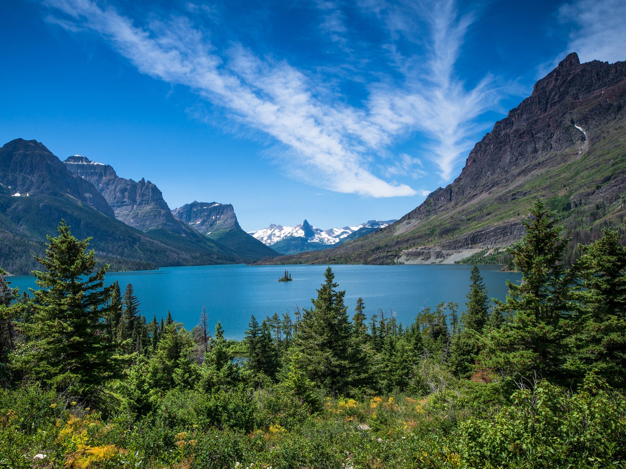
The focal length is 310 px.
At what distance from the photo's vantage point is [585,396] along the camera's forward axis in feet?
25.1

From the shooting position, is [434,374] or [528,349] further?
[434,374]

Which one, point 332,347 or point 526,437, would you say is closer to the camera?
point 526,437

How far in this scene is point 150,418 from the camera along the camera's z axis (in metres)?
12.3

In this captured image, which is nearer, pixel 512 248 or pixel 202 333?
pixel 512 248

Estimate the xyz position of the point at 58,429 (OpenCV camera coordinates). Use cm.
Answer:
(-722, 555, 807)

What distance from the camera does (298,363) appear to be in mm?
23553

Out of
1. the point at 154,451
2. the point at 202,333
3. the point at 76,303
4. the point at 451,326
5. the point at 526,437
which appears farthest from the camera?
the point at 451,326

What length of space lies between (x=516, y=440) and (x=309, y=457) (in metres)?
5.29

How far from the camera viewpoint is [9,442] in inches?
248

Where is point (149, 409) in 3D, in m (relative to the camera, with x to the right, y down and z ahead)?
(-8.35, 8.88, 14.87)

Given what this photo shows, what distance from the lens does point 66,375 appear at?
13.2m

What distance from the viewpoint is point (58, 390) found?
1351 cm

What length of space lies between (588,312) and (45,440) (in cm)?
2230

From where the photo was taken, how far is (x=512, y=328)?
15807 millimetres

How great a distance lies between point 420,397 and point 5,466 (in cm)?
2324

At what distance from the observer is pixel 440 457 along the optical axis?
23.8ft

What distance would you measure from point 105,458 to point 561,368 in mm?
17564

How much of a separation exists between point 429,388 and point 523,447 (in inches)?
851

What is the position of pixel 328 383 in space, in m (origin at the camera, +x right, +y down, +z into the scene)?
(0.99, 11.17, 23.15)

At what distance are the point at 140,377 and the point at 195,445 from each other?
9045 mm

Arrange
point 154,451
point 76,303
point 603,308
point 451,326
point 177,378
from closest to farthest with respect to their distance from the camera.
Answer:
point 154,451, point 76,303, point 603,308, point 177,378, point 451,326

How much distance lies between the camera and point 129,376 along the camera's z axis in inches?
614
